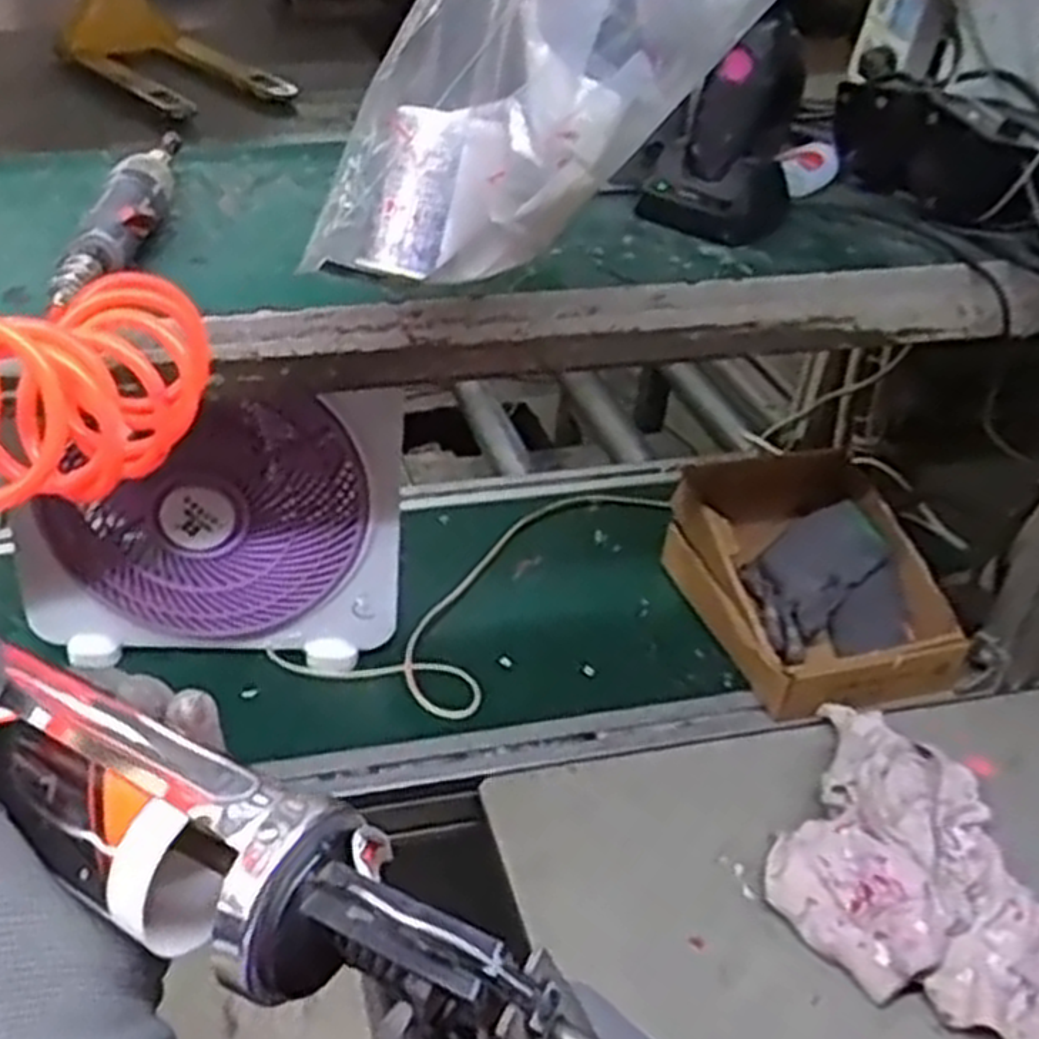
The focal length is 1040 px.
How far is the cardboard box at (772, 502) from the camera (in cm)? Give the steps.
Edges: (717, 460), (895, 703)
Real size ≈ 27.4 cm
Size in pixels = √((895 − 717)² + (703 − 460)²) = 301 px
Depth = focal length × real size / size in pixels = 1040 × 27.4 / 301 = 94.7 cm
